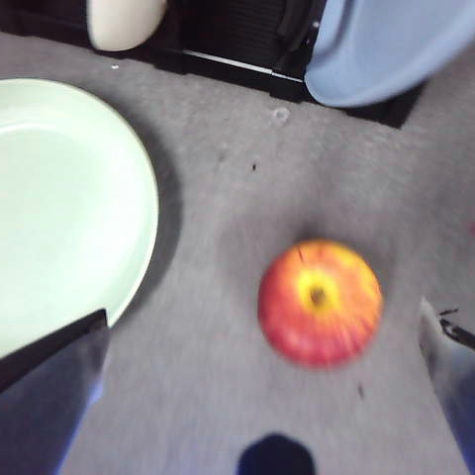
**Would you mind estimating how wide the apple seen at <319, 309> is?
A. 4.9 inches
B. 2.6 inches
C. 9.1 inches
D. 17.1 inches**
B. 2.6 inches

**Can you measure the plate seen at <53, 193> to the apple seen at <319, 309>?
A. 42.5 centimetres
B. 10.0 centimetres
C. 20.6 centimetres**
C. 20.6 centimetres

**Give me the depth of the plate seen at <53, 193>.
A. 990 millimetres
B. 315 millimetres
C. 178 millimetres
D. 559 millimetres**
B. 315 millimetres

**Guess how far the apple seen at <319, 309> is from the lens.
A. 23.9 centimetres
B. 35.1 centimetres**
A. 23.9 centimetres

